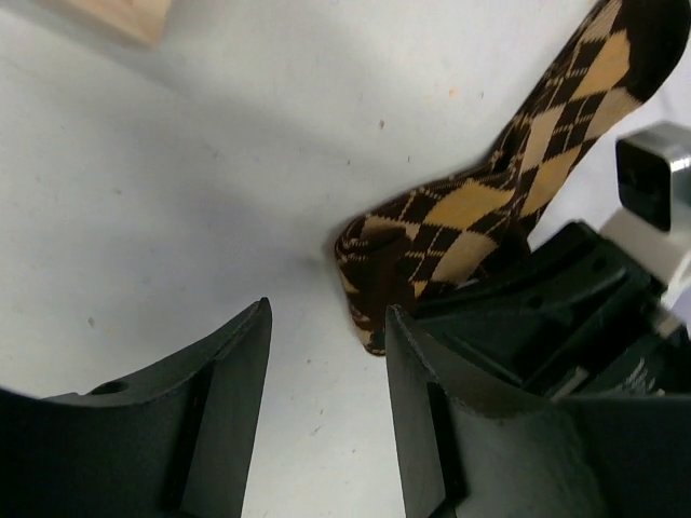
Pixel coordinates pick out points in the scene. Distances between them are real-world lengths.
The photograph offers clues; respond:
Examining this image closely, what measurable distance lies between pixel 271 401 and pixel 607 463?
0.693 ft

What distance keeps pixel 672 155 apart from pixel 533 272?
0.076 m

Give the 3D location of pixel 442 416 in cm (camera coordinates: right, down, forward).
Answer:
(1.5, 2.4, 6.6)

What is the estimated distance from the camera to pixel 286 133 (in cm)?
16.7

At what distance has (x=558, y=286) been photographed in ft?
0.655

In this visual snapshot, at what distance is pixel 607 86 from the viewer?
25.6 centimetres

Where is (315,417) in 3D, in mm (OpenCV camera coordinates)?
(-17, 92, 251)

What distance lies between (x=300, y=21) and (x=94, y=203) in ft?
0.316

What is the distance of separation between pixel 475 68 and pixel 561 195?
0.450 ft

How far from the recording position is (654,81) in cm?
26.9

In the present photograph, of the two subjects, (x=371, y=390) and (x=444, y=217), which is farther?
(x=371, y=390)

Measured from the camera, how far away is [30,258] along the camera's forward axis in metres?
0.136

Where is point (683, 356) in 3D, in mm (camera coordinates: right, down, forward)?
(173, 48, 212)

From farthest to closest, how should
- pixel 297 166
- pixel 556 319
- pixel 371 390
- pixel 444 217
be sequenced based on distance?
pixel 371 390
pixel 444 217
pixel 556 319
pixel 297 166

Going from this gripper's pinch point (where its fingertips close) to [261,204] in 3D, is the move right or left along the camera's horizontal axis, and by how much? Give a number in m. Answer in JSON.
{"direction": "left", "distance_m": 0.028}

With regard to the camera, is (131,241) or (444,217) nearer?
(131,241)

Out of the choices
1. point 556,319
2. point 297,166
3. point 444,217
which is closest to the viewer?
point 297,166

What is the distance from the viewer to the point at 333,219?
0.197 m

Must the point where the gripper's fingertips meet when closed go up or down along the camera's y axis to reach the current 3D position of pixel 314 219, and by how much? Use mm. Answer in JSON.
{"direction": "up", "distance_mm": 37}

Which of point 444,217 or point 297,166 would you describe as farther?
point 444,217

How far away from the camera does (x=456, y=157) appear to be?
0.734 feet

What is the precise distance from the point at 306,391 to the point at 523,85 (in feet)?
0.678

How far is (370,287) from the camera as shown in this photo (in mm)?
202

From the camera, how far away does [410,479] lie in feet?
0.309

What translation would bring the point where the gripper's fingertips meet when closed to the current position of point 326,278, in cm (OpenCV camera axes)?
(-0.3, -0.9, 6.1)

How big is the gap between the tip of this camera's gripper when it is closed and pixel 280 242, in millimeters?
50

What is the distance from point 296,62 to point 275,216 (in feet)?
0.199
